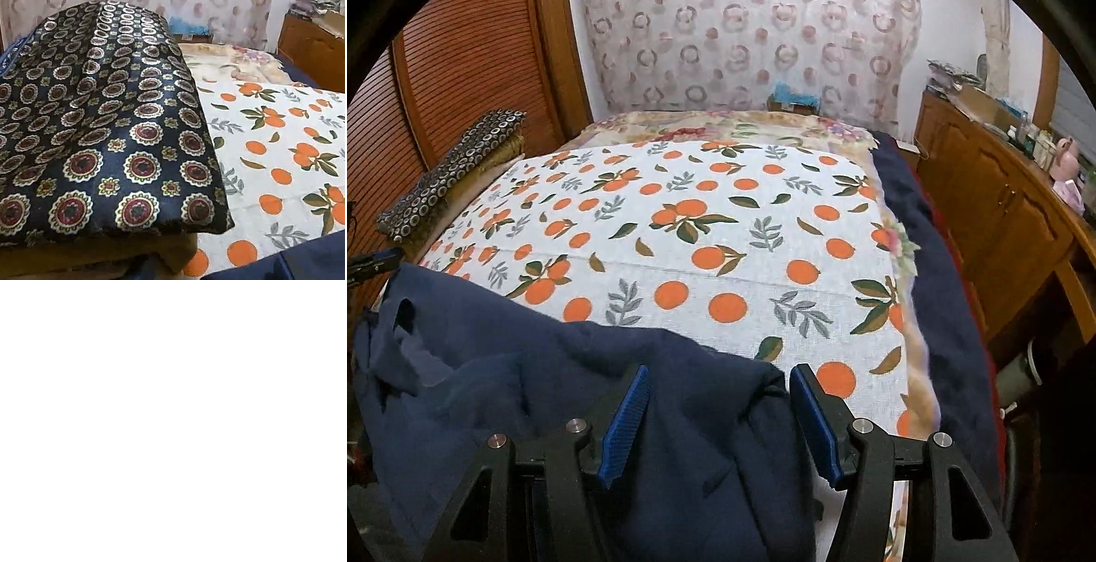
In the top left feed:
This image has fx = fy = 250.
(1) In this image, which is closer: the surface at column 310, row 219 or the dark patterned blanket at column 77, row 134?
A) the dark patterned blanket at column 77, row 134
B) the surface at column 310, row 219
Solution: A) the dark patterned blanket at column 77, row 134
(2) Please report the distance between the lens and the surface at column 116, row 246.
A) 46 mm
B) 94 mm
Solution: B) 94 mm
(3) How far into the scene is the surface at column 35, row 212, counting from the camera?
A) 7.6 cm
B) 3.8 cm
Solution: A) 7.6 cm
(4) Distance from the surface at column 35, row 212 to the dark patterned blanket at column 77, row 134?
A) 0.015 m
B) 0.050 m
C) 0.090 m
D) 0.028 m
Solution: B) 0.050 m
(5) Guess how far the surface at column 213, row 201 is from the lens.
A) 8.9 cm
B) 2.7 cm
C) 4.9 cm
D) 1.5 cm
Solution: A) 8.9 cm
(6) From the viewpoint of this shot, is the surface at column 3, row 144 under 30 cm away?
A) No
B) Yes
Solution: B) Yes
